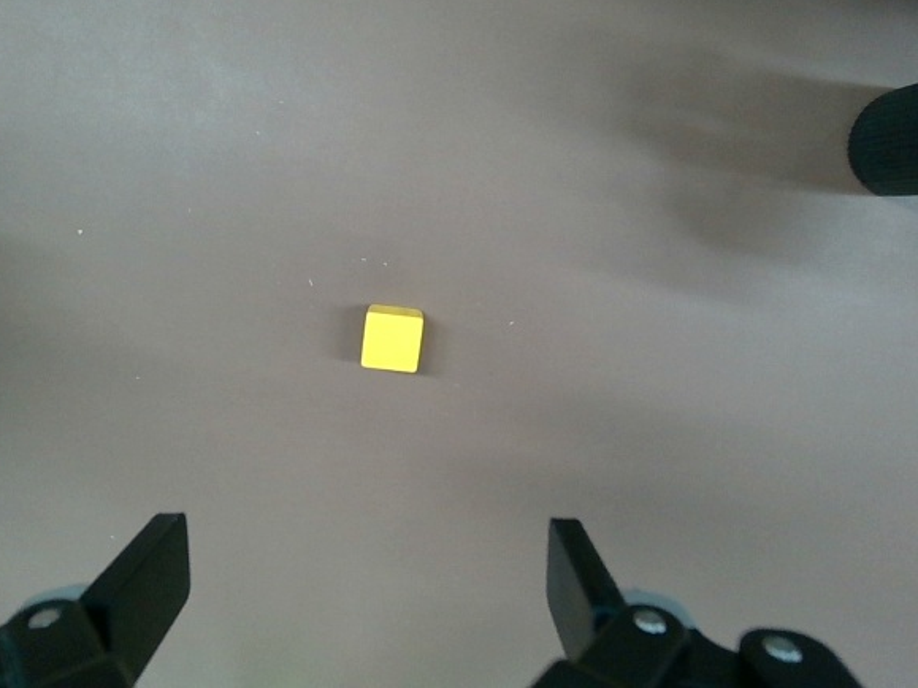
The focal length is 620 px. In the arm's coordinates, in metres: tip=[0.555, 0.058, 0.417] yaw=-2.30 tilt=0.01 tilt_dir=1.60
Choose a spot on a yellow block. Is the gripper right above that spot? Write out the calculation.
Yellow block: at (390, 347)
Where the gripper would land: (401, 325)
Offset right in the picture: about -0.010 m
Offset up in the picture: about -0.020 m
Picture right, in the arm's axes = (cos(yaw), sin(yaw)) = (cos(-2.30), sin(-2.30)) = (-0.666, -0.746)
Picture up, in the arm's axes = (-sin(yaw), cos(yaw)) = (0.746, -0.666)
Move = offset right * picture right + offset up * picture up = -0.010 * (-0.666, -0.746) + (-0.020) * (0.746, -0.666) = (-0.008, 0.021) m
Goal = tip + move = (0.555, 0.058) + (-0.008, 0.021) = (0.547, 0.079) m
Length of the move = sqrt((-0.008)^2 + 0.021^2) = 0.022 m
Lined up (within 0.02 m)? 0.022 >= 0.02, so no
